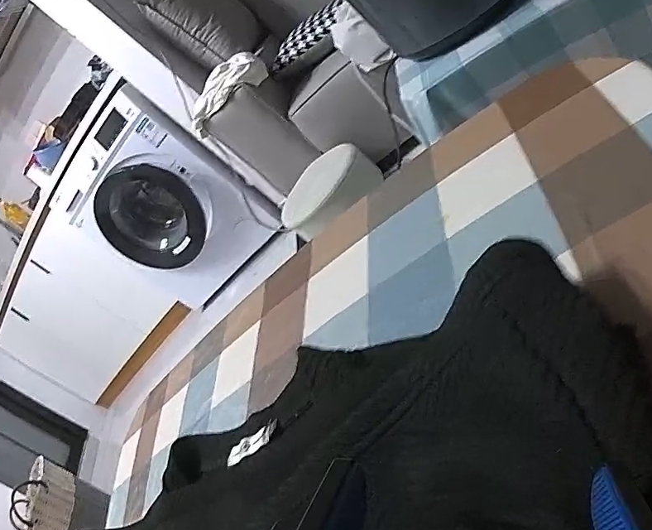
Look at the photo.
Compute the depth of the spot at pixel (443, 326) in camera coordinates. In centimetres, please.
Looks like 22.5 centimetres.
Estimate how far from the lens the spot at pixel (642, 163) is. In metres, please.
Looks like 0.216 metres.
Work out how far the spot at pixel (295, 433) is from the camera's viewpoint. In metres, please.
Depth: 0.277 metres.
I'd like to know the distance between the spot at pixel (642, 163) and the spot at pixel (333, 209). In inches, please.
Somewhere around 47.0 inches.
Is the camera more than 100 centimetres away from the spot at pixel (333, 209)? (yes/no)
yes
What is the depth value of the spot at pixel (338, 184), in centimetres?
Maybe 138.6 centimetres.
